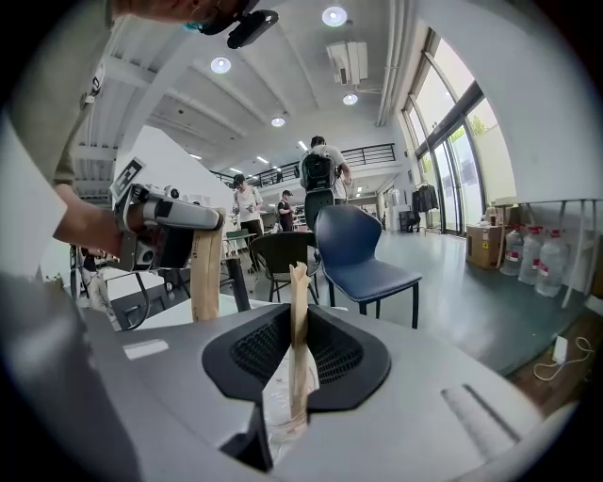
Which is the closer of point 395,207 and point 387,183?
point 395,207

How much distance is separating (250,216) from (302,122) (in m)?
5.55

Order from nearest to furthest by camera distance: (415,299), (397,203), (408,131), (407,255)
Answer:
(415,299)
(407,255)
(408,131)
(397,203)

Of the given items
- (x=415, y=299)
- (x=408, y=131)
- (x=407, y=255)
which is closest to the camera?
(x=415, y=299)

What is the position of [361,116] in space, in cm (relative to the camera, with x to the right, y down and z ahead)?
(244.3, -500.2, 467.8)

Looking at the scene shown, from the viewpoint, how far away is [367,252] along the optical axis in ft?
2.84

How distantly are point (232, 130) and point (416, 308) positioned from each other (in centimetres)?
802.2

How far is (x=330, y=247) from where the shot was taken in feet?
2.68

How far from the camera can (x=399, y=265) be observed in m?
1.77

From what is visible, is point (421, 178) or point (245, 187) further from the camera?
point (421, 178)

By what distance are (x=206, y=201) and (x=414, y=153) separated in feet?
21.36

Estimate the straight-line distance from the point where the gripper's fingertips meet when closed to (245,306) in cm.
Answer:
36.3

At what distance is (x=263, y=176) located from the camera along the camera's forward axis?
689.0 cm

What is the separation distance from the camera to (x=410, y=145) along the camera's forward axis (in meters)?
3.51

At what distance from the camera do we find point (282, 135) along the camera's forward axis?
5716 mm

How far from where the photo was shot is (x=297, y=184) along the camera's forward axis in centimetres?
591.1

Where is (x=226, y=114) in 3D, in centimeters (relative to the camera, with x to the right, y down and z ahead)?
(-317.4, -503.6, 441.0)

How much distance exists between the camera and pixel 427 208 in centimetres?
298.1

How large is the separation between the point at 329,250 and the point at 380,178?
19.893ft

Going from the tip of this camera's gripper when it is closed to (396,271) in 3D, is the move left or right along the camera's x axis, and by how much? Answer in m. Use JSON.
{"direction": "right", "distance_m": 0.468}

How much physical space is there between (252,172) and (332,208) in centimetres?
779.3

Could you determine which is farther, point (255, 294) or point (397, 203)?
point (397, 203)

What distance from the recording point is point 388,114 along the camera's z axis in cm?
388.4

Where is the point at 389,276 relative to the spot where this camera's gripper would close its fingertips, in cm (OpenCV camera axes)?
(40.9, 13.8, 48.3)

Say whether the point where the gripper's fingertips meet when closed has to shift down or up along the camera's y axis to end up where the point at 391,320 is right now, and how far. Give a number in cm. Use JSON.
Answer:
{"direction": "down", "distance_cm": 53.3}

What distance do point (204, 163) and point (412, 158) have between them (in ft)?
32.26

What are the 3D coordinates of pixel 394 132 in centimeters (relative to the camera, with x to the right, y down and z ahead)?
(347.1, -392.9, 414.8)
